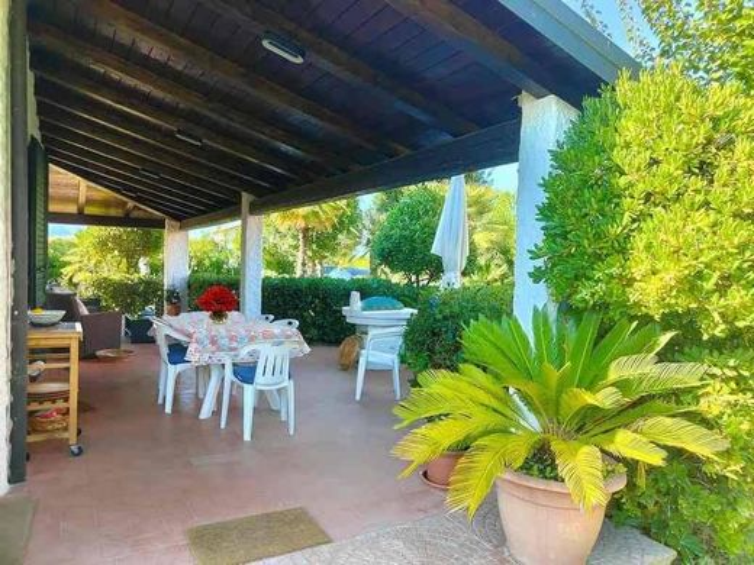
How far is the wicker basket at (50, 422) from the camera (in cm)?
396.5
